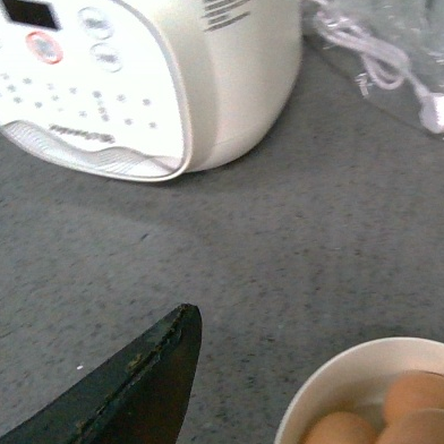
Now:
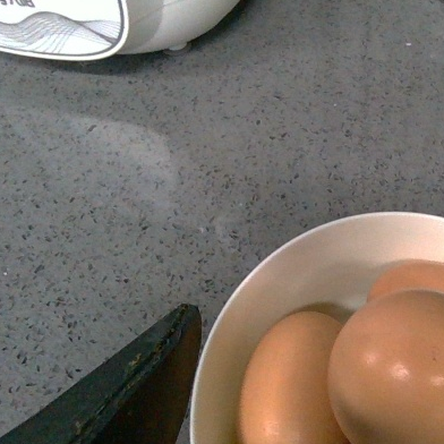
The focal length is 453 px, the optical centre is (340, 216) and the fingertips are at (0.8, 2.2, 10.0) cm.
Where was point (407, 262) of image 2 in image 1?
[413, 373]
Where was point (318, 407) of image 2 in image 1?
out of view
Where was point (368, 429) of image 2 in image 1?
out of view
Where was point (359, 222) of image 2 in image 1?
[378, 344]
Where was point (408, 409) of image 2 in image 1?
out of view
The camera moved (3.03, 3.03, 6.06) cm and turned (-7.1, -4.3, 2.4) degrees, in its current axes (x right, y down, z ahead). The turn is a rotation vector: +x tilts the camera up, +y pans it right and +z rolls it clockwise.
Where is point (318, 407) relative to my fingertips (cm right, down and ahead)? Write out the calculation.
In image 1: out of view, so can't triangulate
Depth ~ 12.4 cm
Right of the camera = (x - centre x) * depth / focal length = (318 - 340) * 12.4 / 453 = -0.6 cm
Down from the camera = (y - centre y) * depth / focal length = (407 - 216) * 12.4 / 453 = 5.2 cm
Offset = (right, down, depth) - fingertips = (-0.6, 5.2, 12.4) - (0.8, 2.2, 10.0) = (-1.4, 3.0, 2.4) cm
Between the fingers? no
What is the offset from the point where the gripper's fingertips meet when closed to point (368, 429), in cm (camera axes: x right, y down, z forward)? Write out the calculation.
In image 1: out of view, so can't triangulate
Depth ~ 9.8 cm
Right of the camera = (x - centre x) * depth / focal length = (368 - 340) * 9.8 / 453 = 0.6 cm
Down from the camera = (y - centre y) * depth / focal length = (429 - 216) * 9.8 / 453 = 4.6 cm
Offset = (right, down, depth) - fingertips = (0.6, 4.6, 9.8) - (0.8, 2.2, 10.0) = (-0.2, 2.4, -0.2) cm
Between the fingers? no
